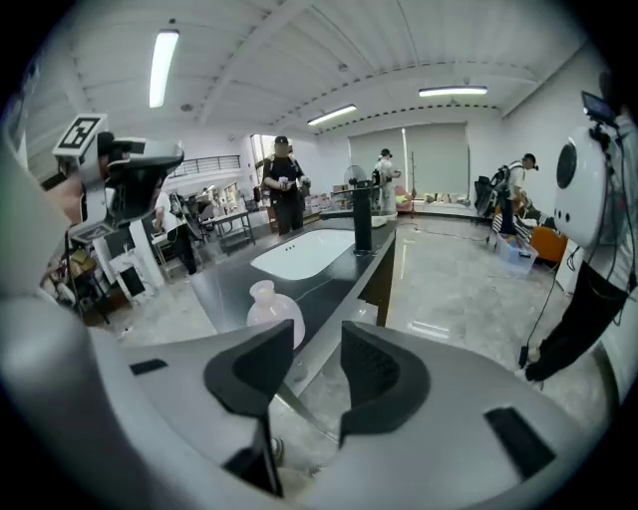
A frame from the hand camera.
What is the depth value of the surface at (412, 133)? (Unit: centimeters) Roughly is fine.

302

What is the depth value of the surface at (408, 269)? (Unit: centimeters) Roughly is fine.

159

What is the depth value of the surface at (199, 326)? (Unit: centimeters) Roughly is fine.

122

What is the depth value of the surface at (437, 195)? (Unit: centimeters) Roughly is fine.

327

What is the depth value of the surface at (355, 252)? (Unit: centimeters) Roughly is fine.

44

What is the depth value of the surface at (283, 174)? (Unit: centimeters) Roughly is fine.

179

